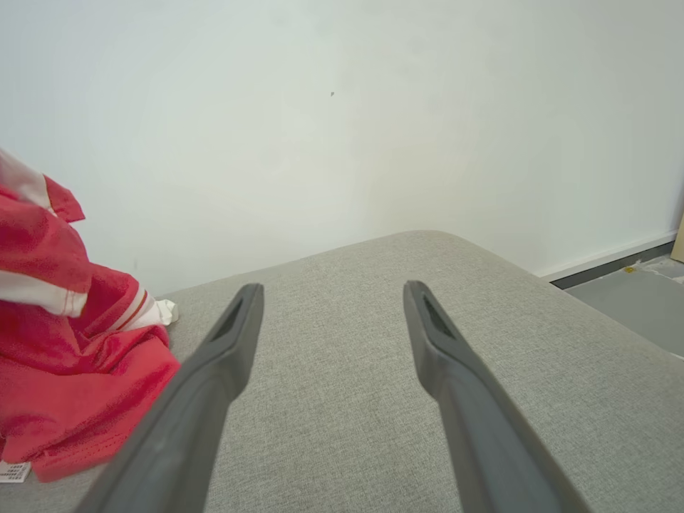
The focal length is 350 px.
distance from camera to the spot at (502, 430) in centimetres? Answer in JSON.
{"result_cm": 6}

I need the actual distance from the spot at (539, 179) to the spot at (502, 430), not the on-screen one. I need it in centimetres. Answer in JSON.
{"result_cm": 80}

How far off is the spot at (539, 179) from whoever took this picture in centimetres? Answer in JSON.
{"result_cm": 73}

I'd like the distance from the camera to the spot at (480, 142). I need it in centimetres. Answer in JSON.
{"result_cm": 68}

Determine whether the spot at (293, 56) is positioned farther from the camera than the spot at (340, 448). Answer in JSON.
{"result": true}

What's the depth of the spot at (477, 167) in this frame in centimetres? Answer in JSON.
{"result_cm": 69}

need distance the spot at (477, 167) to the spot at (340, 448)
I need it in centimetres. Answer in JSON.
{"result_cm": 62}

